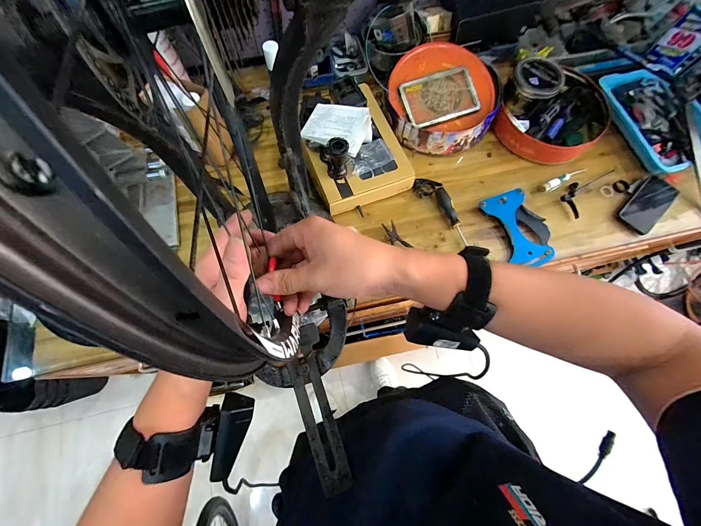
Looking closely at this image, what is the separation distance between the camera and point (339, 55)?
0.881 metres

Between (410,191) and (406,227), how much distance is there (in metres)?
0.092

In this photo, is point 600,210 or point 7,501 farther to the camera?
point 7,501

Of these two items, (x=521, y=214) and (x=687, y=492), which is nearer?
(x=687, y=492)

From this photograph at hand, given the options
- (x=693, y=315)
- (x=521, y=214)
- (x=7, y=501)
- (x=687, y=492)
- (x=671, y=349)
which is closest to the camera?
(x=687, y=492)

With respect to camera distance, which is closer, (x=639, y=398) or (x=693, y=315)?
(x=639, y=398)

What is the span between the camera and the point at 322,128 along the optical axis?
0.699m

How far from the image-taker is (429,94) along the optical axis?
77.5 cm

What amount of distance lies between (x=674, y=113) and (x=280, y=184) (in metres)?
1.036

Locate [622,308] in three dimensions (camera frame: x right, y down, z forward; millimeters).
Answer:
(218, 36, 241)

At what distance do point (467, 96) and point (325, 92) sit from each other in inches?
14.44

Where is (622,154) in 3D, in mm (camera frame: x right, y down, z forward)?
(733, -294, 812)

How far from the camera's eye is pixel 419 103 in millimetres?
776

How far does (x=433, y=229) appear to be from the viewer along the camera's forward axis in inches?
29.55

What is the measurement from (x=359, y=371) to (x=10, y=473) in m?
1.656

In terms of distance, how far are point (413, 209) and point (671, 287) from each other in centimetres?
178.2

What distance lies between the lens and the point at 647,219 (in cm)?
81.6

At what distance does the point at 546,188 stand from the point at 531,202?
0.150ft

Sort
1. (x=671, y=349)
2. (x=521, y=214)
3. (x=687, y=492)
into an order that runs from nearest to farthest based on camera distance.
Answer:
(x=687, y=492) < (x=671, y=349) < (x=521, y=214)

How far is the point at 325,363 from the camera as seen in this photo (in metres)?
0.301

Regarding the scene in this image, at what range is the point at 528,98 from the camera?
0.776 meters

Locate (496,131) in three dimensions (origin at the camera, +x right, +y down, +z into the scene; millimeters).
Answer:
(391, -352, 808)

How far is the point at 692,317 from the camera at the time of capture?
156.5cm
